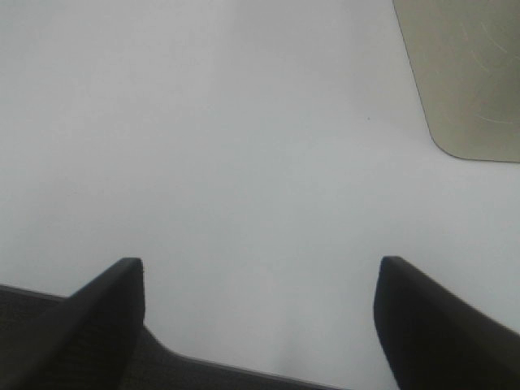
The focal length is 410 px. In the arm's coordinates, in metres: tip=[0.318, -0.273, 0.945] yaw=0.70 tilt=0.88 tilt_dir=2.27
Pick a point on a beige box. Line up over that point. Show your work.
Beige box: at (467, 73)
Spot straight below the gripper: (253, 362)
Offset right in the image ≈ 0.198 m
Offset up in the image ≈ 0.240 m
Image right, in the arm's axes = (cos(yaw), sin(yaw)) = (cos(0.70), sin(0.70)) = (0.765, 0.644)
Image up, in the arm's axes = (-sin(yaw), cos(yaw)) = (-0.644, 0.765)
Move = offset right × image right + offset up × image up = 0.198 × (0.765, 0.644) + 0.240 × (-0.644, 0.765) = (-0.003, 0.311) m
Target = tip + move = (0.318, -0.273) + (-0.003, 0.311) = (0.315, 0.038) m
Length of the move = √((-0.003)² + 0.311²) = 0.311 m
Lined up before the move (within 0.02 m)? 0.311 ≥ 0.02, so no
